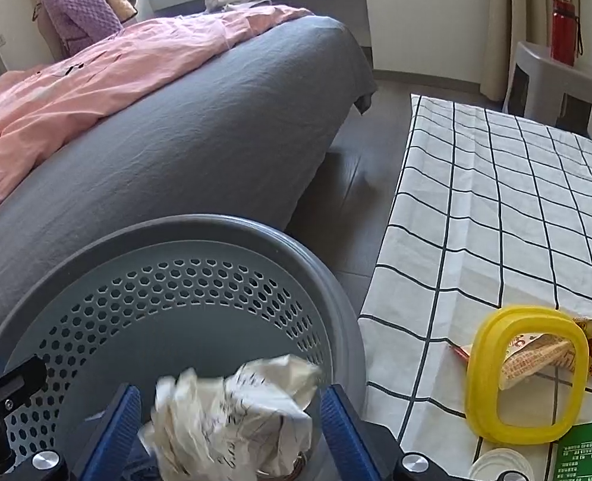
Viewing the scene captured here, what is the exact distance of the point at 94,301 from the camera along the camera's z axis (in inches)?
10.88

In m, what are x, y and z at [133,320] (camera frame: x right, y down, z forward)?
(-0.150, 0.072, 0.308)

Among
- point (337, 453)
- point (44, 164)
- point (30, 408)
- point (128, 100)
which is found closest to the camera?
point (337, 453)

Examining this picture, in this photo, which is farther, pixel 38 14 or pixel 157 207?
pixel 38 14

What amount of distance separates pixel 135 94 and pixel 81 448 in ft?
1.683

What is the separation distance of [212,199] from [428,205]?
0.876 feet

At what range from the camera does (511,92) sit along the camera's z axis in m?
0.929

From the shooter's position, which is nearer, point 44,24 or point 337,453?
point 337,453

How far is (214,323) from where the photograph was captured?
32.6 cm

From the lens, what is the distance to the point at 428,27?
5.032 ft

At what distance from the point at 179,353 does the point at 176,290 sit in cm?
8.0

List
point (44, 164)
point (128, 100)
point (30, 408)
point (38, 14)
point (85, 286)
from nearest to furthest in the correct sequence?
point (30, 408)
point (85, 286)
point (44, 164)
point (128, 100)
point (38, 14)

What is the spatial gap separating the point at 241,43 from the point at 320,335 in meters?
0.677

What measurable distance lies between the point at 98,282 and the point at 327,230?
0.780 metres

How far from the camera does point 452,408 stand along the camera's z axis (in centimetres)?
16.5

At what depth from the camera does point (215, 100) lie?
1.579 ft

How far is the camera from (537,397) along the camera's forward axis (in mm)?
163

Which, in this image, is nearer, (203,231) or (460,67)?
(203,231)

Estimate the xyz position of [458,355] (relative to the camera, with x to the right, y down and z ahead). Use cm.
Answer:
(9.5, 6.1, 18.6)

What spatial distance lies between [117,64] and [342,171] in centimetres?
83.3

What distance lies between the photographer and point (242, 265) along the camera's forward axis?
0.899 feet

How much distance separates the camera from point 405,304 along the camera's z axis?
0.703 ft

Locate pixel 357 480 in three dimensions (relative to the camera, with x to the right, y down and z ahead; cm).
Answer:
(1.8, 6.0, 7.8)
